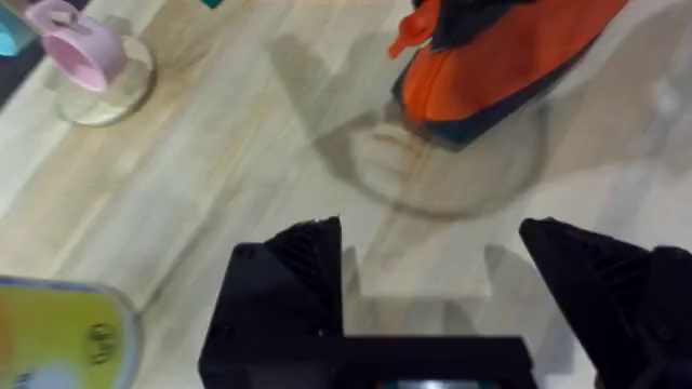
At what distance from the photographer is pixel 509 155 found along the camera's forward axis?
12.18 inches

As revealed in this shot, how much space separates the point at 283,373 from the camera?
0.338ft

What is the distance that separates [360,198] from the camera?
31.9 cm

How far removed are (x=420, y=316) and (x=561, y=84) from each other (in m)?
0.217

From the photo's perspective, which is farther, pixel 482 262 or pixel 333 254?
pixel 482 262

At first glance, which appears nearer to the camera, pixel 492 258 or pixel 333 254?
pixel 333 254

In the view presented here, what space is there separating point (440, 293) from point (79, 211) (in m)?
0.323

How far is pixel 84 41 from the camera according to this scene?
12.05 inches

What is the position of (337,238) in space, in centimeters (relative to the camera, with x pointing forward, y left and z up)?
(17.6, 0.2, -1.8)

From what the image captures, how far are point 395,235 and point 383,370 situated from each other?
212 mm

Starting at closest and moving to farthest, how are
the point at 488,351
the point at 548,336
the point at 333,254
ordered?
the point at 488,351, the point at 333,254, the point at 548,336

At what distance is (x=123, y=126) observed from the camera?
0.377 m

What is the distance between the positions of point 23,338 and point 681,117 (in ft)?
1.506

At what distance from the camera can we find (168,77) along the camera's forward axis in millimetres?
386

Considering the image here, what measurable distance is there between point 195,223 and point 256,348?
24.6cm

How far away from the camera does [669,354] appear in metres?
0.123

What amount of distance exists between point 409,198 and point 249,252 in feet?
0.607

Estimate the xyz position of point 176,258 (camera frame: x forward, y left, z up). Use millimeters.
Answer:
(329, 139, -50)

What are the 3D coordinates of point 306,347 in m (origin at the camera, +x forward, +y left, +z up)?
(0.104, 0.010, -0.039)

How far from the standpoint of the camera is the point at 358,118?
1.115 feet

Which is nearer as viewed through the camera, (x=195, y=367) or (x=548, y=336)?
(x=548, y=336)

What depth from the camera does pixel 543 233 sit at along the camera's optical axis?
18.0 cm

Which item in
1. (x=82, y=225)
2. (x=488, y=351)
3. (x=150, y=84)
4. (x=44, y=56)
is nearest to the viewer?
(x=488, y=351)
